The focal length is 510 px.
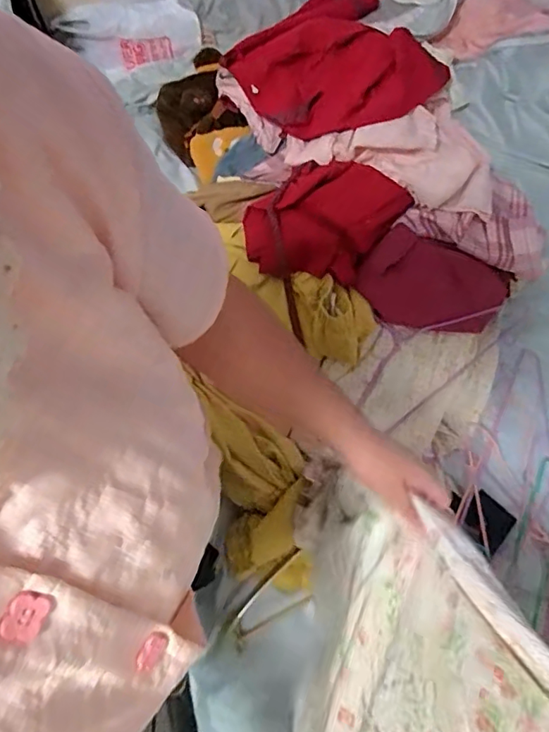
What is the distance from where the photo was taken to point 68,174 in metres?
0.195

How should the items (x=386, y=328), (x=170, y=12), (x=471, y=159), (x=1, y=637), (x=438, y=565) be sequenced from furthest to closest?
(x=170, y=12)
(x=471, y=159)
(x=386, y=328)
(x=438, y=565)
(x=1, y=637)

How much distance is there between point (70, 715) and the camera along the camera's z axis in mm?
227

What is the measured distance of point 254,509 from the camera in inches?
31.35

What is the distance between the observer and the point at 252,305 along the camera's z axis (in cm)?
42.9

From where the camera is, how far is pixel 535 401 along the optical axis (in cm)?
89.7

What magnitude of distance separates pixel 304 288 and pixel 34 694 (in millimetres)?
651

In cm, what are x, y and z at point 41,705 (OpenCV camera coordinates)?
(-8.9, 12.7, 21.8)

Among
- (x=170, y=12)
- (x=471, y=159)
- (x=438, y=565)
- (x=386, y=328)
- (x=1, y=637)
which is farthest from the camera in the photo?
(x=170, y=12)

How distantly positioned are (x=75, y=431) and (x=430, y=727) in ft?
1.082

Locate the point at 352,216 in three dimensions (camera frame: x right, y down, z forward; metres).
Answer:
(0.127, -0.247, 0.808)

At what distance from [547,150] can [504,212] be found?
23.5 cm

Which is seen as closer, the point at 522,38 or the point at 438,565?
the point at 438,565

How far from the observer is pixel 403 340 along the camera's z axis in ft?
2.646

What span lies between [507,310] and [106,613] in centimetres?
86.9

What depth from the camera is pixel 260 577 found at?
791 mm

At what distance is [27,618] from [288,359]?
267mm

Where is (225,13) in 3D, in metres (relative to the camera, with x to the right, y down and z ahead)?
(-0.103, -0.744, 0.989)

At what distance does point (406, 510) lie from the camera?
0.493m

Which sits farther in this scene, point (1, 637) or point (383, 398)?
point (383, 398)

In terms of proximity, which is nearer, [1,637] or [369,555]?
[1,637]

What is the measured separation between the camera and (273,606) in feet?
2.597

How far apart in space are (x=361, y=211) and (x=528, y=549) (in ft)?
1.889
